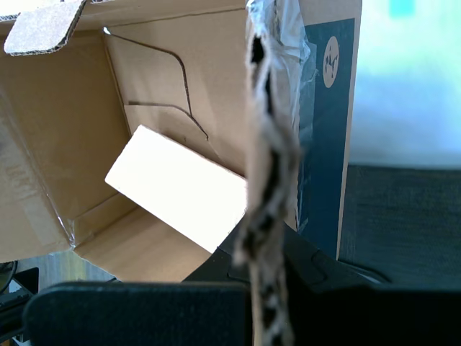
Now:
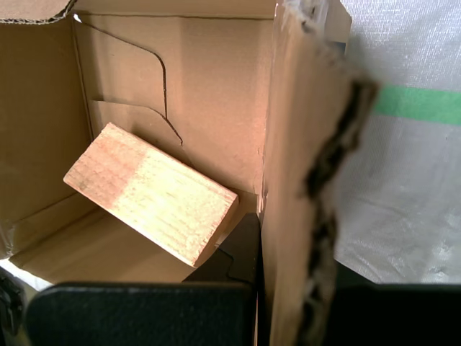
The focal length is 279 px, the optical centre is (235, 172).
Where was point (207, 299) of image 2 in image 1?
on the gripper
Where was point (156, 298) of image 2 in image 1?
on the gripper
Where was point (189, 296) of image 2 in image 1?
on the gripper
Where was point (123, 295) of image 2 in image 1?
on the gripper
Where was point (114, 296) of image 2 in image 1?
on the gripper
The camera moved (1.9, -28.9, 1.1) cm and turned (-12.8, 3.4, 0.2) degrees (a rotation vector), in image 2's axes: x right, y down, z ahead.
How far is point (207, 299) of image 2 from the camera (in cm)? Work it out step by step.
Match in image 1: it moves with the camera, so can't triangulate
Estimated depth ≈ 3.4 cm
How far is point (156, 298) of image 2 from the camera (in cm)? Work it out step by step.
Match in image 1: it moves with the camera, so can't triangulate
Estimated depth ≈ 3.4 cm
